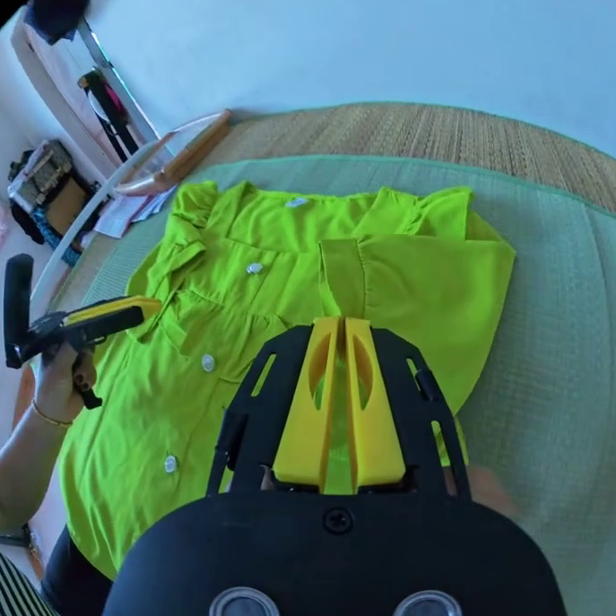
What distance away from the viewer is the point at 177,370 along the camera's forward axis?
387 millimetres

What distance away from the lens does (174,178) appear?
76.1cm

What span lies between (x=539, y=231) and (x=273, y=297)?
0.445 meters

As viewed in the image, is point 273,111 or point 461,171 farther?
point 273,111

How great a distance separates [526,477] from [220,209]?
27.51 inches

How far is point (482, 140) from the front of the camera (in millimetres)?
422

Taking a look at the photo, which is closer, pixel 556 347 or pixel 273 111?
pixel 556 347

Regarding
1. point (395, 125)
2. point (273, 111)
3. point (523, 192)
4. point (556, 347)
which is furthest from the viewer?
point (273, 111)

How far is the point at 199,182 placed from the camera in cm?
69.9

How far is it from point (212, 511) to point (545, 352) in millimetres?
356

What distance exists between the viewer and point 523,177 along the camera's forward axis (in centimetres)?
34.3

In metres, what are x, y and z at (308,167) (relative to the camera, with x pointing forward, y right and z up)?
(0.532, -0.007, 0.322)

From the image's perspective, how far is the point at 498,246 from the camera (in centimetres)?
27.0

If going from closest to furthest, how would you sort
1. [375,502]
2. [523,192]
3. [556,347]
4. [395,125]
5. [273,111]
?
[375,502]
[556,347]
[523,192]
[395,125]
[273,111]

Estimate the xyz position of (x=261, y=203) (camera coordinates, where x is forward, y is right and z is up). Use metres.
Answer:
(0.508, -0.101, 0.221)

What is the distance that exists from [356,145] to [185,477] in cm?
72.8

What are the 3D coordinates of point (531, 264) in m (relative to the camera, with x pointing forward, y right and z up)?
(0.270, 0.319, 0.072)

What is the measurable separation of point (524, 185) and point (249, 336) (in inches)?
22.40

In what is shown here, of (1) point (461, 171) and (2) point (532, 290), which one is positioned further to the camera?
(1) point (461, 171)

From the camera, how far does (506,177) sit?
35.4 centimetres

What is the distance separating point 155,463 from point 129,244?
0.681 m

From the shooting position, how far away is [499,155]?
1.266ft

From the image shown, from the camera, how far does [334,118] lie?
2.089ft
